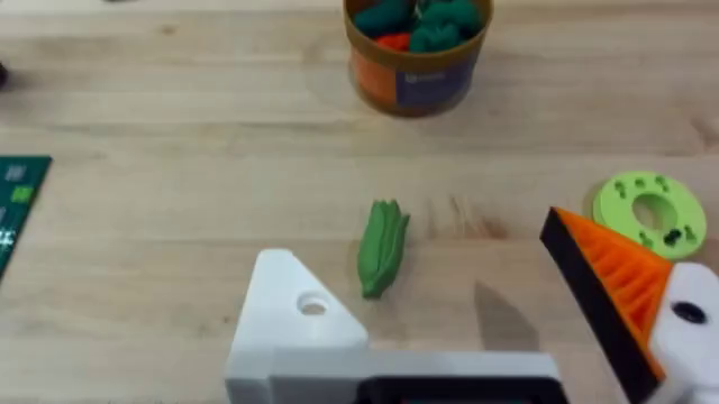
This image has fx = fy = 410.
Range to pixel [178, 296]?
359 millimeters
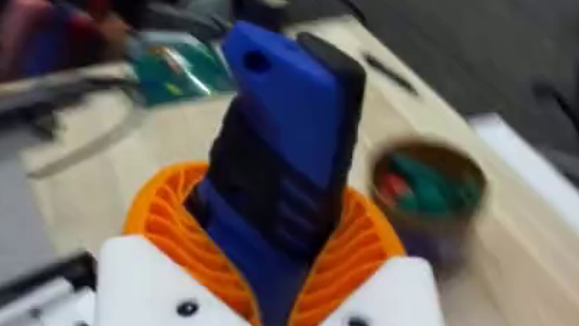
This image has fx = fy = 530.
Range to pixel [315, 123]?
163 millimeters
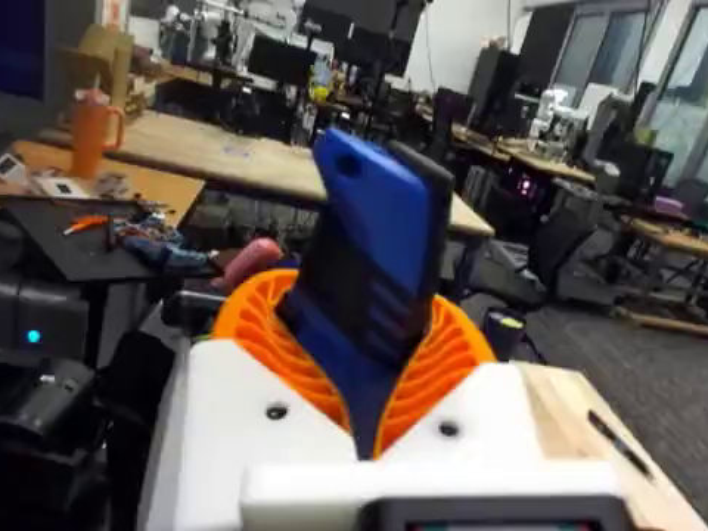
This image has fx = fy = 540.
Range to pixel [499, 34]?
6029 millimeters
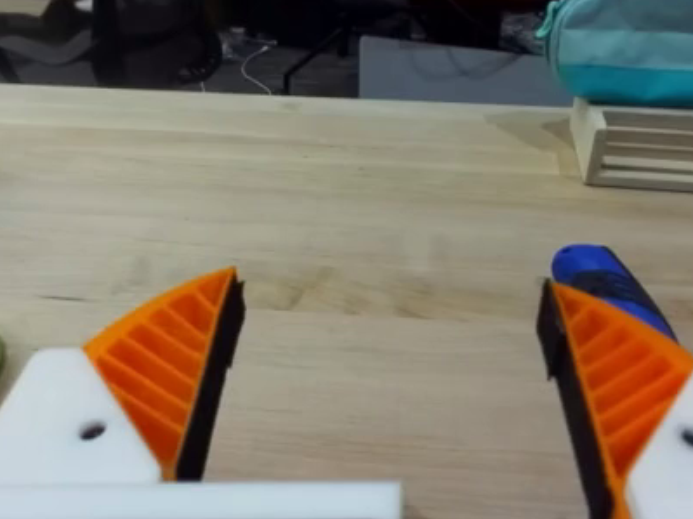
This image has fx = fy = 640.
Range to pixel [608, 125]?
494 millimeters
